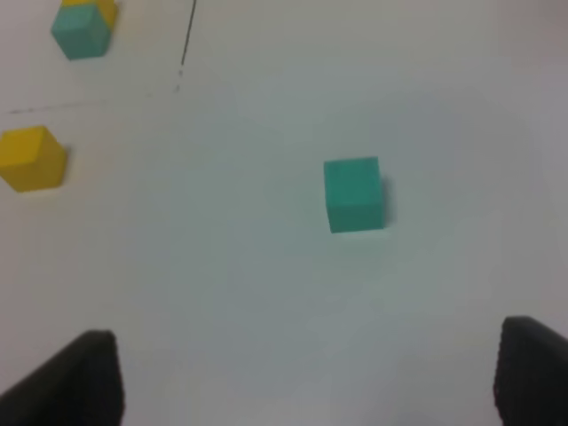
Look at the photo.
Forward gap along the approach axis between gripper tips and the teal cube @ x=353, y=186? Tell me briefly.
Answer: 26.0 centimetres.
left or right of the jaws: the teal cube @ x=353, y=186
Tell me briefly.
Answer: From what I can see, right.
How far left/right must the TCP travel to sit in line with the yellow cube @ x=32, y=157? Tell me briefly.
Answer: Roughly 20.0 centimetres left.
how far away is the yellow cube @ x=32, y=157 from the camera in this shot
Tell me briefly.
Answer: About 44.7 centimetres from the camera.
